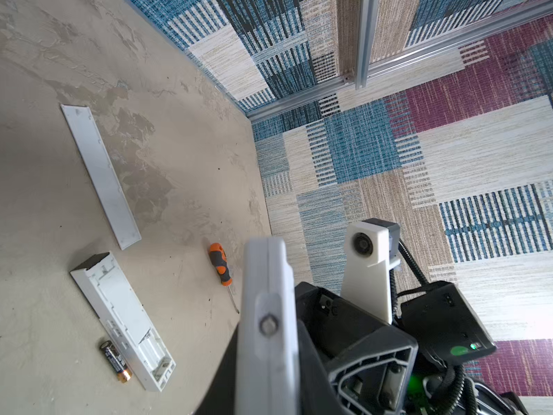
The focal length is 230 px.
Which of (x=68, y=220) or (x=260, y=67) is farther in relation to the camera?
(x=260, y=67)

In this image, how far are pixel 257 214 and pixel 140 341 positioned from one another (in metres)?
0.477

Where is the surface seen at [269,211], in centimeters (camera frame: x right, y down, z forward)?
(-2.8, 1.0, 83.4)

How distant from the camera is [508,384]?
2.103 ft

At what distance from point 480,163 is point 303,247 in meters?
0.551

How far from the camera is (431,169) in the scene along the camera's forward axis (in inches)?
27.07

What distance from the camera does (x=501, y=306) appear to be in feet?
2.099

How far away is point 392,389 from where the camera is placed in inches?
6.74

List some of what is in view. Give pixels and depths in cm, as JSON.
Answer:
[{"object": "long white cover", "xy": [100, 175], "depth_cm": 25.0}, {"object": "orange-handled screwdriver", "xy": [220, 264], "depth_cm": 41.6}, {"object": "slim remote", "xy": [123, 315], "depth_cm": 22.5}]

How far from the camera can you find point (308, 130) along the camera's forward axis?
79.8 cm

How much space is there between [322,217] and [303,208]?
7.0 cm

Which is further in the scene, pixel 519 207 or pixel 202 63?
pixel 519 207

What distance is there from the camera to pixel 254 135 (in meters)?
0.855

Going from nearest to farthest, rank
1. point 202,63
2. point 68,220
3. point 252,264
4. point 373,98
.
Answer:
point 252,264, point 68,220, point 202,63, point 373,98

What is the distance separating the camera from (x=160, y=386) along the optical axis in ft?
0.826

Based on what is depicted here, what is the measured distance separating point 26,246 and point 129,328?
0.361ft

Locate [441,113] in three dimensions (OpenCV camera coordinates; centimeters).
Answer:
(47.9, -25.8, 68.3)

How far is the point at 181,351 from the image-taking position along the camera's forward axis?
1.038ft
